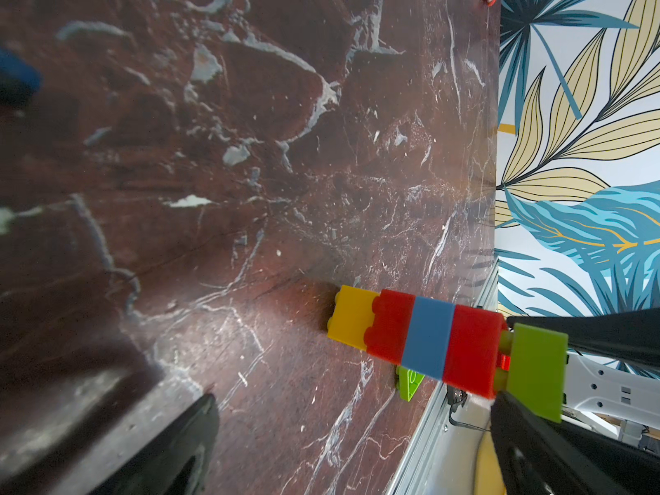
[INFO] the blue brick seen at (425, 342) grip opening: 1.9 cm
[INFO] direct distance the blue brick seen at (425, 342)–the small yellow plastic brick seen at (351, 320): 4.9 cm
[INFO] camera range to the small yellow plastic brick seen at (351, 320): 16.5 cm
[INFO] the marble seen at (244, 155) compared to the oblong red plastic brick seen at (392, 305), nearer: The marble
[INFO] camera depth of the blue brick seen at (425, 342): 13.1 cm
